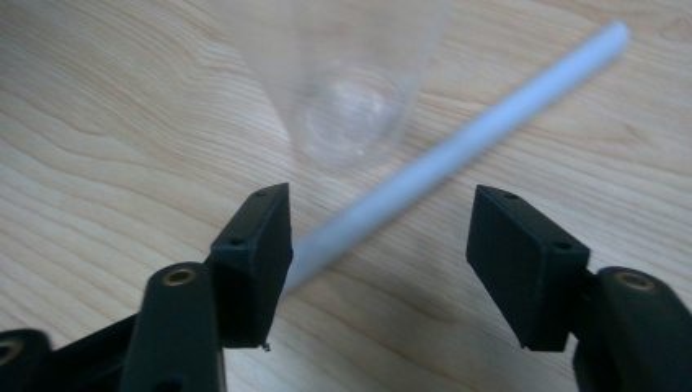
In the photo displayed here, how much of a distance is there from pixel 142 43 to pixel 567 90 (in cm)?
19.0

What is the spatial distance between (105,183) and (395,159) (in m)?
0.116

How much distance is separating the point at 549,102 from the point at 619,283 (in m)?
0.099

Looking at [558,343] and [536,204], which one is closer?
[558,343]

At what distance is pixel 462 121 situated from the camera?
141mm

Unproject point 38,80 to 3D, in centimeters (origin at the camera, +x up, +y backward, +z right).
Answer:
(5.3, -16.2, -14.1)

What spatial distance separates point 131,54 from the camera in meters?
0.165

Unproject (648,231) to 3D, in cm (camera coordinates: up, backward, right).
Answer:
(-1.2, -12.2, 10.5)

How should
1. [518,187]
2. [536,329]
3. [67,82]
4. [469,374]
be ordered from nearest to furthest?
1. [536,329]
2. [469,374]
3. [518,187]
4. [67,82]

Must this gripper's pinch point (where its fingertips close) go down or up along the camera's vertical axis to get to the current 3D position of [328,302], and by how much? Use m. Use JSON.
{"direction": "down", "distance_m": 0.030}

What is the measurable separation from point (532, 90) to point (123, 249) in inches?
6.59

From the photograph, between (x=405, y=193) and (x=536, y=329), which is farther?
(x=405, y=193)

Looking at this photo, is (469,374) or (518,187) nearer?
(469,374)

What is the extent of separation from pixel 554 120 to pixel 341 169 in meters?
0.086

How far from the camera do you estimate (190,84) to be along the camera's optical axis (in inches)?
6.16

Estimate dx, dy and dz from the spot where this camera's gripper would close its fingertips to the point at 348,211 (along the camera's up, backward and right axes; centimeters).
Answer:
(0.1, -1.3, -0.8)

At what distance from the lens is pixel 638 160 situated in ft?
0.429

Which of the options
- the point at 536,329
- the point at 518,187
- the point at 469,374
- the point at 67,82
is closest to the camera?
the point at 536,329

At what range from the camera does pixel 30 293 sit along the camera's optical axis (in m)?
0.127

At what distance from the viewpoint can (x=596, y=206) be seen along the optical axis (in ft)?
0.413

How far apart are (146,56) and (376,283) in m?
0.146

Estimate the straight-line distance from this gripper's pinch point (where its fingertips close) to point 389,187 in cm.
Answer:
1.9

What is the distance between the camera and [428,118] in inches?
5.62

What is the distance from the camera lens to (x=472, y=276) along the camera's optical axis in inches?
4.73

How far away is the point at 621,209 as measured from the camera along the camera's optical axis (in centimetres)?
12.5

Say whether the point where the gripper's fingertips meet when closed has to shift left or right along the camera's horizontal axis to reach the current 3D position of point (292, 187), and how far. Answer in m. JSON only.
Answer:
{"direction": "left", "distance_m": 0.029}

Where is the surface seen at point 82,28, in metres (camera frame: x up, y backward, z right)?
(0.082, -0.173, -0.129)
